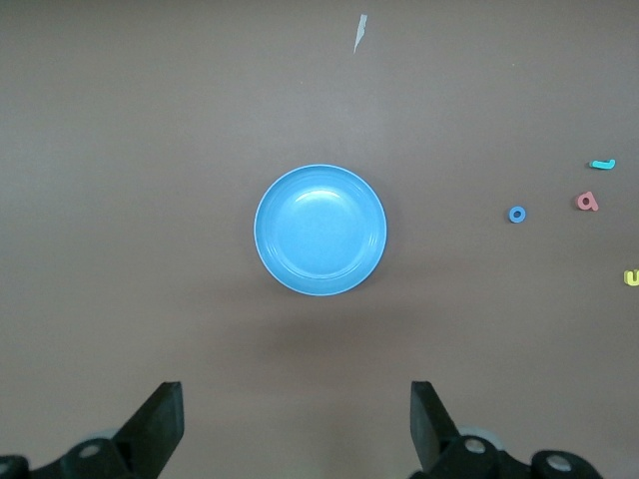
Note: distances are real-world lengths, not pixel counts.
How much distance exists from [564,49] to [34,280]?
884mm

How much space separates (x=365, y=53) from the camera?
56.1 cm

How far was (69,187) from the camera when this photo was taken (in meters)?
0.59

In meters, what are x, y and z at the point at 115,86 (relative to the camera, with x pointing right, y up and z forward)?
(-0.309, 0.235, 0.572)

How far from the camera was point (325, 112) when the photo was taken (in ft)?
1.88

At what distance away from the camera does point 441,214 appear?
59.2cm

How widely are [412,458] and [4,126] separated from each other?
32.94 inches

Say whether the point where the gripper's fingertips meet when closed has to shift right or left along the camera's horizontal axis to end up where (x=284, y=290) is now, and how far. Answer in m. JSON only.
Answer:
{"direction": "left", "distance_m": 0.050}

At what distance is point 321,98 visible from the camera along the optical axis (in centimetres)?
57.1

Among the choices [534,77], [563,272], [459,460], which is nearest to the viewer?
[459,460]

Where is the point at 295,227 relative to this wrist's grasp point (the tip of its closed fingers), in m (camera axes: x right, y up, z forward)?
(-0.032, 0.088, 0.427)

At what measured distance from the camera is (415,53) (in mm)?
560

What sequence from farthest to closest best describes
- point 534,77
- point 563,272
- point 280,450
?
1. point 280,450
2. point 563,272
3. point 534,77

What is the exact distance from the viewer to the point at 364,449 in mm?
647

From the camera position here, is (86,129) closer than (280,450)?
Yes

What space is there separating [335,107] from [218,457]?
606 millimetres

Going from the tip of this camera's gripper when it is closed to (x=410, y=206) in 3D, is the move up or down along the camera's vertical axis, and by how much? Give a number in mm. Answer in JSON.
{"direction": "up", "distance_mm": 120}

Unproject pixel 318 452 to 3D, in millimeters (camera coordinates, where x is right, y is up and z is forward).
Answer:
(-8, -353, 650)

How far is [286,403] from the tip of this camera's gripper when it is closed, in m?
0.52

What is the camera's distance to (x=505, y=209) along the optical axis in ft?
1.94

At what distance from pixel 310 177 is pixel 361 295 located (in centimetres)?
20.1

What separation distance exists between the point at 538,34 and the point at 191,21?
503 mm

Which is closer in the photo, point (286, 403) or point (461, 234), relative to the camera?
point (461, 234)

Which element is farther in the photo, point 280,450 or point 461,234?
point 280,450

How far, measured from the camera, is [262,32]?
558 millimetres

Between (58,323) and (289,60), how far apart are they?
0.56 metres

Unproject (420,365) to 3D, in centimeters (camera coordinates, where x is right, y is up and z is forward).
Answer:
(15.9, -19.7, 62.5)
